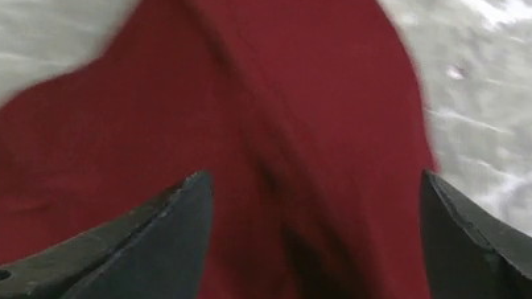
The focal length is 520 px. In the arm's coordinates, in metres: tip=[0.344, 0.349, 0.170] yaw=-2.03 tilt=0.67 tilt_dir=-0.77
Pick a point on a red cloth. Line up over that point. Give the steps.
Red cloth: pixel (258, 68)
Spot straight below the gripper: (284, 130)
Offset right in the image ≈ -0.008 m
Offset up in the image ≈ 0.024 m
Image right, in the arm's axes = (cos(yaw), sin(yaw)) = (cos(-2.03), sin(-2.03)) = (-0.443, -0.896)
Image up, in the arm's axes = (-sin(yaw), cos(yaw)) = (0.896, -0.443)
Move = offset right * image right + offset up * image up = -0.008 * (-0.443, -0.896) + 0.024 * (0.896, -0.443) = (0.025, -0.003) m
New position = tip + move = (0.344, 0.349) + (0.025, -0.003) = (0.369, 0.346) m
Distance to move = sqrt(0.025^2 + (-0.003)^2) = 0.025 m
Lined up before moving (within 0.02 m)? 0.025 >= 0.02, so no
